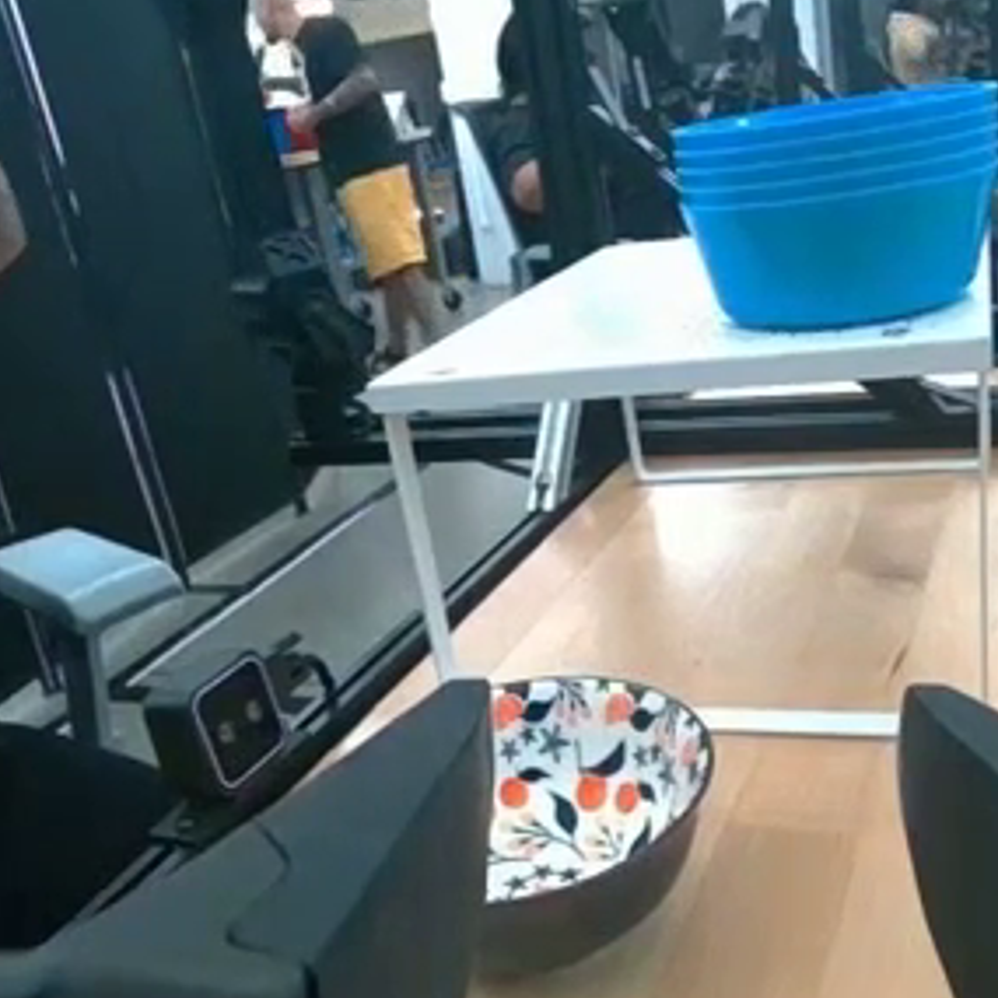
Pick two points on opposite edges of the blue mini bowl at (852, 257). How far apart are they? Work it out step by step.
True size ≈ 10.4 cm
Opposite edges: (709, 275), (983, 239)
Size in pixels = sqrt((983 - 709)^2 + (275 - 239)^2) = 276 px
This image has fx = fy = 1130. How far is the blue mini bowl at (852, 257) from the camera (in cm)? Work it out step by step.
Depth = focal length * true size / size in pixels = 1130 * 10.4 / 276 = 42.6 cm
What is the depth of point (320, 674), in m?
0.529
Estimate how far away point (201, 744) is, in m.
0.446
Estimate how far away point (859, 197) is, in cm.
39.8
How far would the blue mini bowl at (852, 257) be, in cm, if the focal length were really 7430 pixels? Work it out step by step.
Depth = focal length * true size / size in pixels = 7430 * 10.4 / 276 = 280.0 cm
